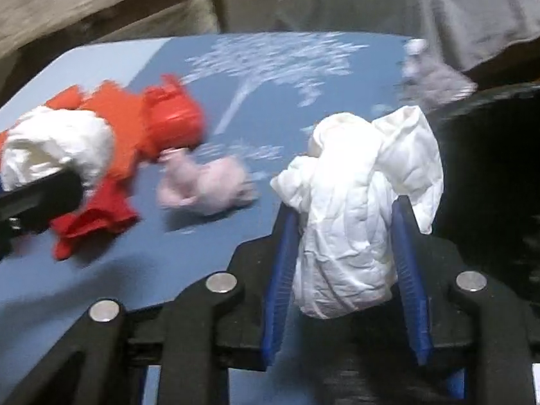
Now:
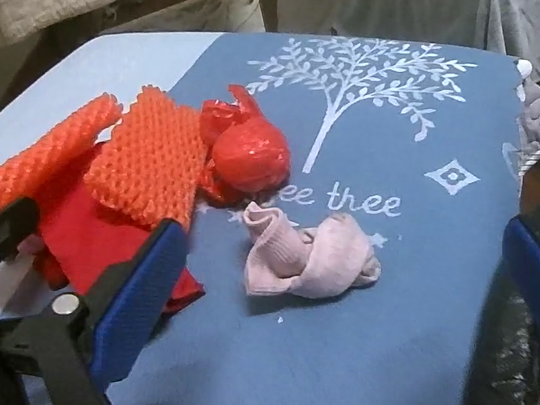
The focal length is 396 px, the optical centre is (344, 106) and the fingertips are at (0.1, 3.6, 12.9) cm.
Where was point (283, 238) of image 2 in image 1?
[182, 167]
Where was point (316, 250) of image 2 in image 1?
[204, 175]
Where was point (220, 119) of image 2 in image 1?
[155, 99]
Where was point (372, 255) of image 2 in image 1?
[249, 181]
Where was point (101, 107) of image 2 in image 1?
[69, 96]
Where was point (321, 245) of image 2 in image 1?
[208, 173]
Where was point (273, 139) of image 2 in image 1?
[189, 108]
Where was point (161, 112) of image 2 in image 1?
[114, 98]
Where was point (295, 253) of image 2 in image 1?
[189, 178]
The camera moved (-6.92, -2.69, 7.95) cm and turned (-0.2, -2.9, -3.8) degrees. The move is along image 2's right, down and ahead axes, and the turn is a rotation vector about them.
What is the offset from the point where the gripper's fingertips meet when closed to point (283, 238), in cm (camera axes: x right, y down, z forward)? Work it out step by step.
Same point in image 1: (182, 167)
Lens distortion: significant, but it mostly cancels in the depth
Without the rotation = (182, 167) rotated by (0.2, 2.9, 3.8) degrees = (201, 154)
Disparity in y = 154 - 238 = -84 px
Pixels from centre = 154 - 106 = 48 px
Depth = (focal length * move down - pixels from centre * move ahead) / disparity = (396 * (-2.69) - 48 * 7.95) / (-84) = (-1065.24 - 381.6) / (-84) = -1446.84 / (-84) = 17.2 cm
Right of the camera: about -2.8 cm
Down from the camera: about 6.0 cm
From the fingertips = (right, down, depth) - fingertips = (-2.8, 6.0, 17.2) - (0.1, 3.6, 12.9) = (-2.9, 2.4, 4.3) cm
Would the fingertips close on that exact spot? no
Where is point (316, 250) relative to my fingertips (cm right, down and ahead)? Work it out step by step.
Same point in image 1: (204, 175)
Lens distortion: too large to triangulate
Estimated depth: about 17.2 cm
Right of the camera: about -1.3 cm
Down from the camera: about 6.6 cm
From the fingertips = (right, down, depth) - fingertips = (-1.3, 6.6, 17.2) - (0.1, 3.6, 12.9) = (-1.4, 3.0, 4.3) cm
Would the fingertips close on that exact spot? no
